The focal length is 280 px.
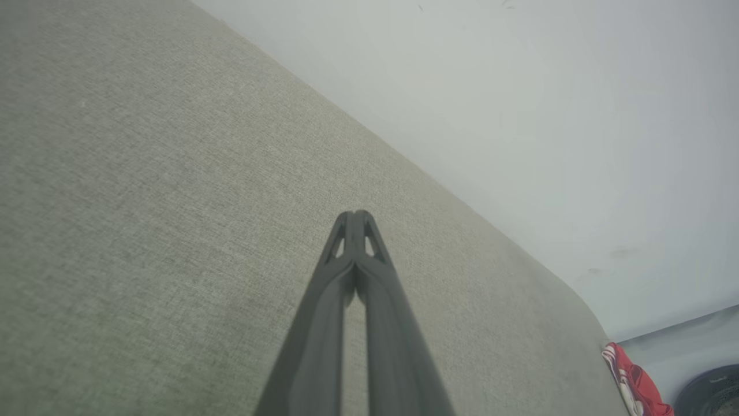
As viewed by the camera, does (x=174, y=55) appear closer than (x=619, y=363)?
Yes

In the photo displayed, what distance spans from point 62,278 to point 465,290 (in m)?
0.303

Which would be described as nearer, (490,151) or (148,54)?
(148,54)

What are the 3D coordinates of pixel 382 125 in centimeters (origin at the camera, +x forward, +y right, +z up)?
(59.1, 3.1, 15.1)

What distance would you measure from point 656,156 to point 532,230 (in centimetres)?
29.2

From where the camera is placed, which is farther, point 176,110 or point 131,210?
point 176,110

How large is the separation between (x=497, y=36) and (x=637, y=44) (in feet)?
0.777

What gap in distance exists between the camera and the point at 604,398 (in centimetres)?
35.2

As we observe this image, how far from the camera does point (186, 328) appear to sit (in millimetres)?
138

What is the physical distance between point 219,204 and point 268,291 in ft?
0.217

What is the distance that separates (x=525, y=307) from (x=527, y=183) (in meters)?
0.363

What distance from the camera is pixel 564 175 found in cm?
61.4

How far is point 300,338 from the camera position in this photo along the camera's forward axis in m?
0.059

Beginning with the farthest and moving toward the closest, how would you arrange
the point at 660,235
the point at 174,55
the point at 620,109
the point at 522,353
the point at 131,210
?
the point at 660,235 → the point at 620,109 → the point at 522,353 → the point at 174,55 → the point at 131,210

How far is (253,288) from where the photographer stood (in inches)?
6.59

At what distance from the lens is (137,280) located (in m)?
0.136

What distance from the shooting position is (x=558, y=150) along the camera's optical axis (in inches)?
22.86

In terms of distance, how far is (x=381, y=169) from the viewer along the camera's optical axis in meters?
0.356

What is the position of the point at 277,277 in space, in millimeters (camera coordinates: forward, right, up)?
(180, -57, -51)

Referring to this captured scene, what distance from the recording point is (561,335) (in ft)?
1.244

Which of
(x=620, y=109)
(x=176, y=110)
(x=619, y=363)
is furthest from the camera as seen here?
(x=620, y=109)

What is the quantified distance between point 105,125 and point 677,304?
1.354 m

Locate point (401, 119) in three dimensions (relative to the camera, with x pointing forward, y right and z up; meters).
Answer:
(0.581, 0.069, 0.160)
